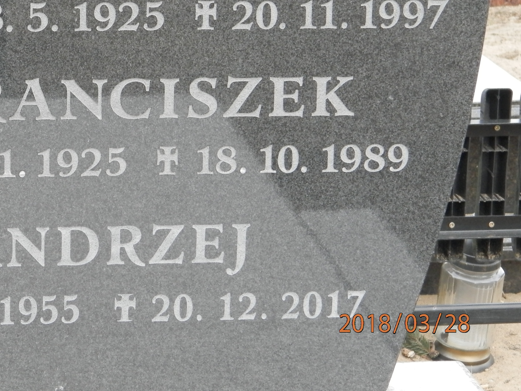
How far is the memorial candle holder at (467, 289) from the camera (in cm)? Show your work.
Opposite edges: (475, 241), (459, 361)
Real size ≈ 18.3 cm
Size in the image = √((475 - 459)² + (361 - 241)²) = 121 px
Focal length ≈ 2600 px
Depth = focal length · real size / size in the image = 2600 · 18.3 / 121 = 393.2 cm
